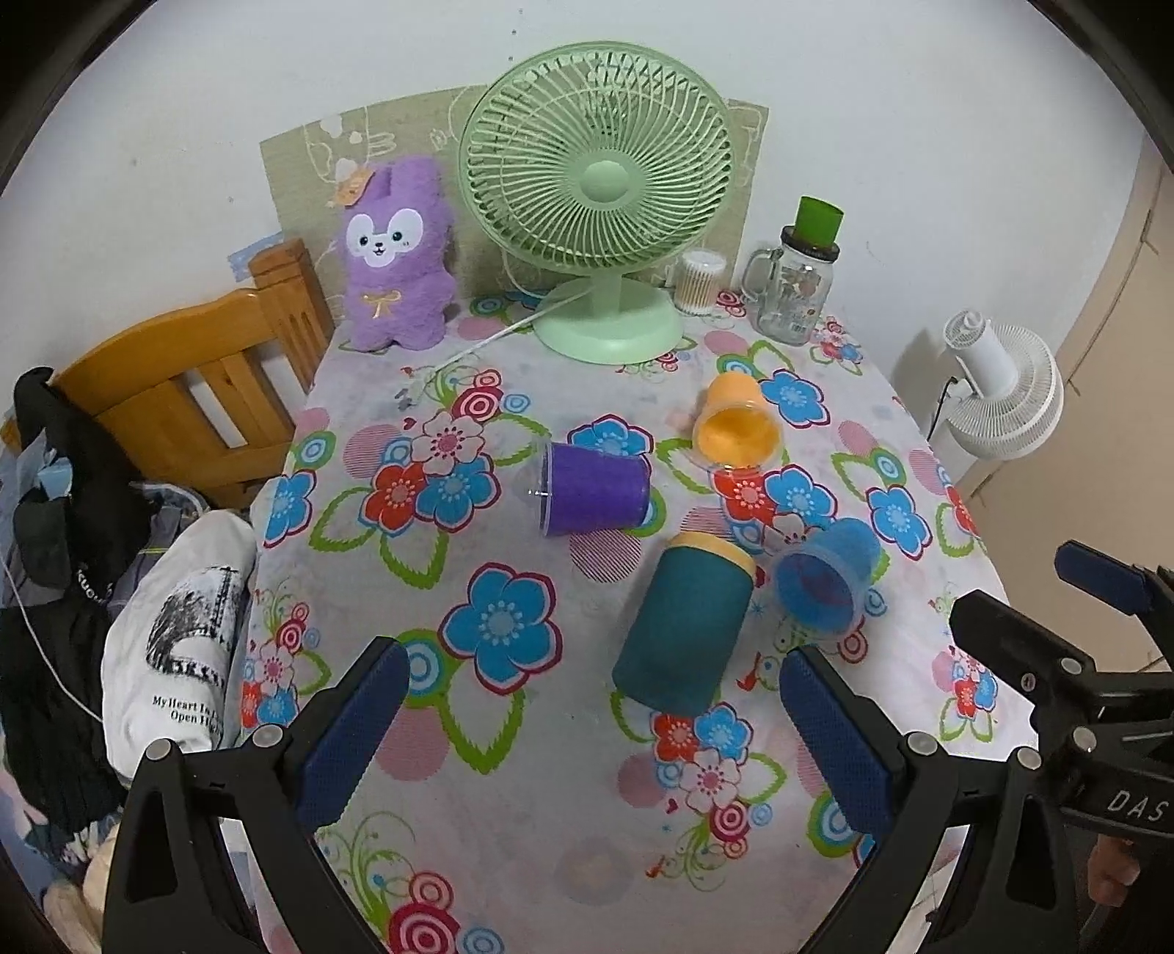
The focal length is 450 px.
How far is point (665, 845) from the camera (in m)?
0.226
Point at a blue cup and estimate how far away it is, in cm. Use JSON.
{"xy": [826, 584], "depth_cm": 31.7}
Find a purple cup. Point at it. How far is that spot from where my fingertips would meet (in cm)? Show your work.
Where the fingertips would meet: pixel (590, 628), depth ≈ 13.1 cm
Purple cup: pixel (595, 489), depth ≈ 30.5 cm
Forward = object depth - fingertip depth = 30.5 - 13.1 = 17.4 cm
Right of the fingertips ≈ 0.3 cm
Down from the fingertips ≈ -5.0 cm
Distance = sqrt(forward^2 + right^2 + down^2) = sqrt(17.4^2 + 0.3^2 + (-5.0)^2) = 18.1 cm
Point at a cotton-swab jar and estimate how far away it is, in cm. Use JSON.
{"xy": [698, 283], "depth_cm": 49.4}
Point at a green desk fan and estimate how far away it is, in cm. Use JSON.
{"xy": [599, 191], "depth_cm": 26.8}
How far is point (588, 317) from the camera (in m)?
0.476
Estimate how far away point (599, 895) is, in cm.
20.6
